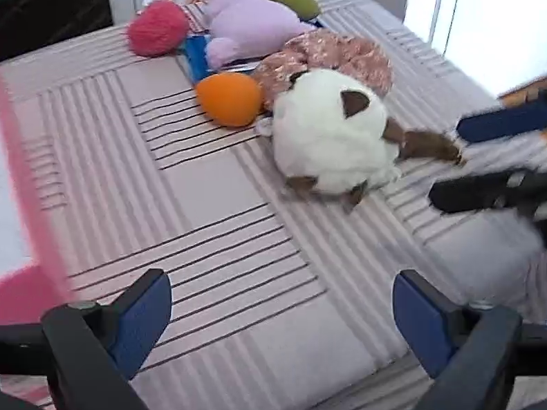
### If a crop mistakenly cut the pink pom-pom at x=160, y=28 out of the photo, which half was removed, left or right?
left

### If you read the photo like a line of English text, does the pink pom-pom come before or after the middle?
before

